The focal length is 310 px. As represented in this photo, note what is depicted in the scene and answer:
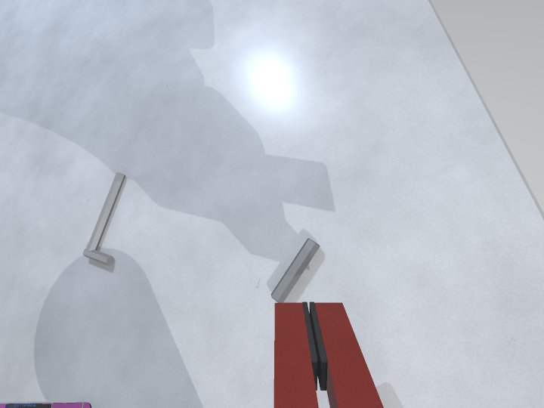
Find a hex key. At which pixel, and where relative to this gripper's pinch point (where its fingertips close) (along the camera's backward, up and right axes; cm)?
(103, 222), offset (-9.3, 3.1, -13.2)

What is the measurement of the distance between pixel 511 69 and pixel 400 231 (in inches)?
45.30

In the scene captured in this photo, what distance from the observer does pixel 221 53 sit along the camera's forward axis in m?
0.228

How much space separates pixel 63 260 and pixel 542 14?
1.407 meters

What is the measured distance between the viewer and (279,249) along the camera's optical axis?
16.9 cm

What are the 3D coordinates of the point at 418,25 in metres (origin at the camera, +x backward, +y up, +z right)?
(-0.177, 0.101, 0.083)

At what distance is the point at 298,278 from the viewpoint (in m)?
0.157

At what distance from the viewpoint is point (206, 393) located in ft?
0.531

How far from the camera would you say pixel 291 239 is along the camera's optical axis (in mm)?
168

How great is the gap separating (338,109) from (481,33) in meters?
1.194

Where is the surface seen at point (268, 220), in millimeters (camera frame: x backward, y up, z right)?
(-177, -9, -2)

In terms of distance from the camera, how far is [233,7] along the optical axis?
237 millimetres

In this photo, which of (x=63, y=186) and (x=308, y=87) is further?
(x=63, y=186)

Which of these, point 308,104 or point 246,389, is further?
point 308,104

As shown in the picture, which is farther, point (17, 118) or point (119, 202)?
point (17, 118)

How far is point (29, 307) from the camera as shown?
0.746 feet

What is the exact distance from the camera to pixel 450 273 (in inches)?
5.40

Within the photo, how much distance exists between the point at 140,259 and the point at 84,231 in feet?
0.198
